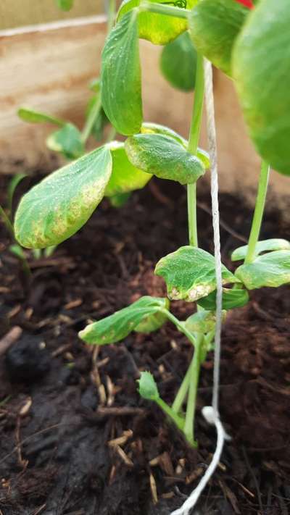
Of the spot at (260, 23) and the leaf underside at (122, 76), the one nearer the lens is the spot at (260, 23).
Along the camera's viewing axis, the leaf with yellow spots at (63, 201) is 22.1 cm out.
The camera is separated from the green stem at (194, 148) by 22.7 cm.
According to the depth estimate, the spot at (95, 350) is 33.2 cm from the camera.
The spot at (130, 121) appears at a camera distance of 20.8 cm.
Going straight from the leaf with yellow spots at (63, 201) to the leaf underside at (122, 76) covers 4.5 cm.
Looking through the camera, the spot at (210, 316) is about 23.8 cm away.
